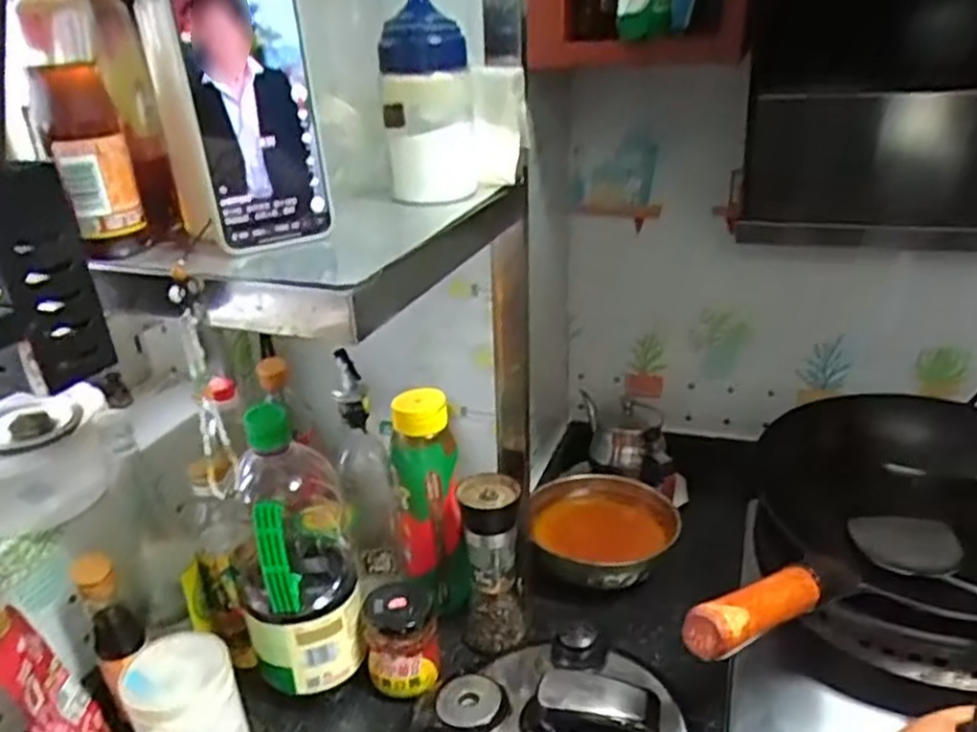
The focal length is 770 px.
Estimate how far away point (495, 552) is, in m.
0.721
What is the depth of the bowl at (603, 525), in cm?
86.8
